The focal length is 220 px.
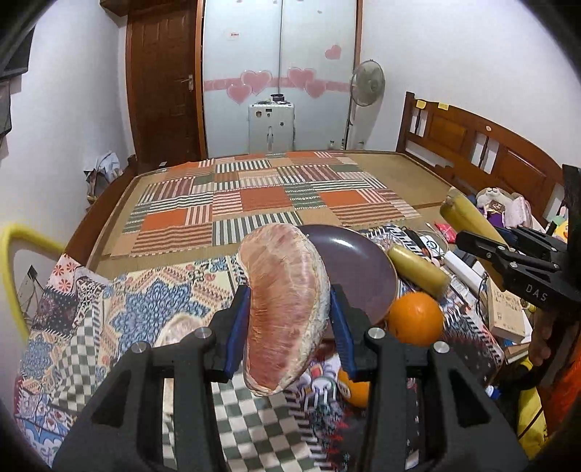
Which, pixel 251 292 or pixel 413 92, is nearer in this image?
pixel 251 292

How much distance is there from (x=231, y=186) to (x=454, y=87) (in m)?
1.49

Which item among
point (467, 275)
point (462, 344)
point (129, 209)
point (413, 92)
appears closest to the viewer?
point (462, 344)

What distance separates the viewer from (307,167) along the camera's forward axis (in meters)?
1.12

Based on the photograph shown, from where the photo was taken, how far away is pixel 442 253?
0.60m

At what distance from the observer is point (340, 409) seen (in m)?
0.16

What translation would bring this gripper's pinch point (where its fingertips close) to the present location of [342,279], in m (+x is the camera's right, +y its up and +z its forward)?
(0.069, -0.025, 0.155)

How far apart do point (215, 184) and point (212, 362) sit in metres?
0.96

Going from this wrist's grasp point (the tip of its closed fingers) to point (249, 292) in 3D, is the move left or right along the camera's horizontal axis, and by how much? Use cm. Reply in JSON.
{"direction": "left", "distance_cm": 2.2}

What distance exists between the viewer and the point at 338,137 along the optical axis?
2.17 meters

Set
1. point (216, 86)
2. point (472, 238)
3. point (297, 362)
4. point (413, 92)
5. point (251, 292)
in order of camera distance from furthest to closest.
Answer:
point (216, 86) → point (413, 92) → point (472, 238) → point (251, 292) → point (297, 362)

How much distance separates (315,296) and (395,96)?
197.0 centimetres

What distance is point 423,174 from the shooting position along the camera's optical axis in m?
1.23

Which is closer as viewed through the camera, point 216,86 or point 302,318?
point 302,318

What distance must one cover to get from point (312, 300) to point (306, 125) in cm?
220.9

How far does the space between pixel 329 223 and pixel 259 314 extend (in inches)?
25.30

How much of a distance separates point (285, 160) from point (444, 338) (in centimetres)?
114.8

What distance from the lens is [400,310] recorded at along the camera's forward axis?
0.651ft

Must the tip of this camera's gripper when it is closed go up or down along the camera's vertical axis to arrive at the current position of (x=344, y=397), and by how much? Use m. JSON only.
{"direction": "down", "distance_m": 0.110}

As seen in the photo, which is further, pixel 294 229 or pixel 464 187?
pixel 464 187

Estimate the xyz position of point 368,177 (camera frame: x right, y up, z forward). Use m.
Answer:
(0.392, 0.287, 1.069)

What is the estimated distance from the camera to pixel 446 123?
3.472 ft

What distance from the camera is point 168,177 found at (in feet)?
3.32

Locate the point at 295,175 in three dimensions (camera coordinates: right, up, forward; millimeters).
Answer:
(18, 279, 1034)

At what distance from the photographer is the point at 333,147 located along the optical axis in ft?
7.29

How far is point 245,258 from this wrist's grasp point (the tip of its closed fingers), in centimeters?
3.4

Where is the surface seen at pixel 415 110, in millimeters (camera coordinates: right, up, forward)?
(927, 921, 1282)
